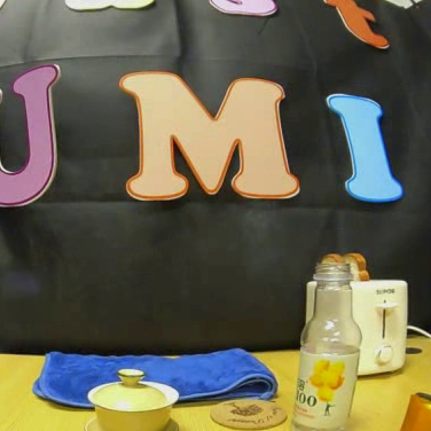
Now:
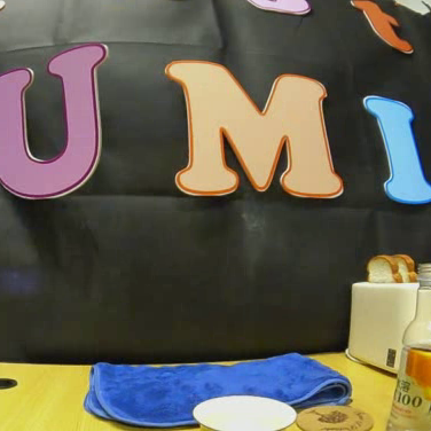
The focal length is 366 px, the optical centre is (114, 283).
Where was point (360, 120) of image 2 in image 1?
[322, 120]
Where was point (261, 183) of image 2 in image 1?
[212, 187]
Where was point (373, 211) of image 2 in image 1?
[333, 210]
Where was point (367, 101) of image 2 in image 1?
[331, 100]
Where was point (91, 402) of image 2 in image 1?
[35, 385]
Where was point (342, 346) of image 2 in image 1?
[296, 344]
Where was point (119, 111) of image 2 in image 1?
[80, 123]
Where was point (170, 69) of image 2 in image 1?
[124, 81]
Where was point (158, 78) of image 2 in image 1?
[116, 90]
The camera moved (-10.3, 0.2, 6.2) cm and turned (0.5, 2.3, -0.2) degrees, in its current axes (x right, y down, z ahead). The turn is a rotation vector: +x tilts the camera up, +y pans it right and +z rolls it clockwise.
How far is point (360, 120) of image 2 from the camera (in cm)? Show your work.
Match in image 1: (322, 120)
Lens distortion: too large to triangulate
Estimated depth ≈ 58.9 cm
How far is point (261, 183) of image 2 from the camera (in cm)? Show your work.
Match in image 1: (212, 187)
Lens distortion: too large to triangulate
Estimated depth ≈ 60.1 cm
